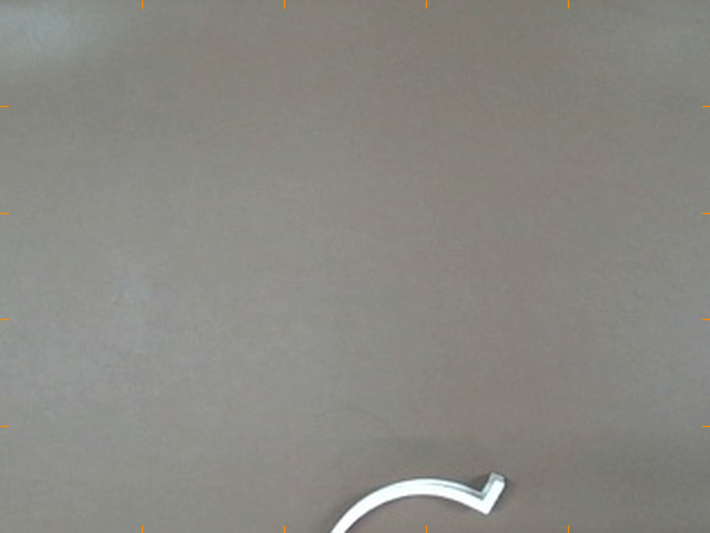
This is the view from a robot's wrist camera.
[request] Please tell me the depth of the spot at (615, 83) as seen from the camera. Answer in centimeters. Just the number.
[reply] 63.8
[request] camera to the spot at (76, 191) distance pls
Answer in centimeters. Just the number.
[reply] 64.5
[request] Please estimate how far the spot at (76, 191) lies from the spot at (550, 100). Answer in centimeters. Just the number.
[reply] 36.1
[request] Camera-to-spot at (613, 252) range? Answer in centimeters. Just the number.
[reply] 61.8
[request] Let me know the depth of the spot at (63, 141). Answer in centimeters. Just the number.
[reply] 65.2
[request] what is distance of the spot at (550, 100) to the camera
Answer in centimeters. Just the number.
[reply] 63.8
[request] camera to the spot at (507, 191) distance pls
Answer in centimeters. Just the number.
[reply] 62.9
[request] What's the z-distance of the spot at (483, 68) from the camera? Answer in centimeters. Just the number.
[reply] 64.5
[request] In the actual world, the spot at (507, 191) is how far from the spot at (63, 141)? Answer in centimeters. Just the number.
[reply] 33.6
